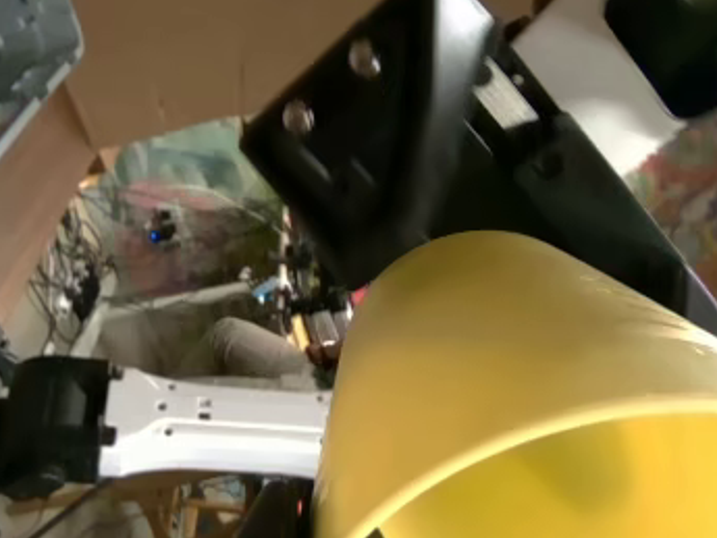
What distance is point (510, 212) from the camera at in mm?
185 millimeters
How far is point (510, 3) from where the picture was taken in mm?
852 millimeters
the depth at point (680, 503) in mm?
122 millimeters
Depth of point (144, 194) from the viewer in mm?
2745 millimeters
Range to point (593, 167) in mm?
175 millimeters
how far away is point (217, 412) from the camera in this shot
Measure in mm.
452 millimeters
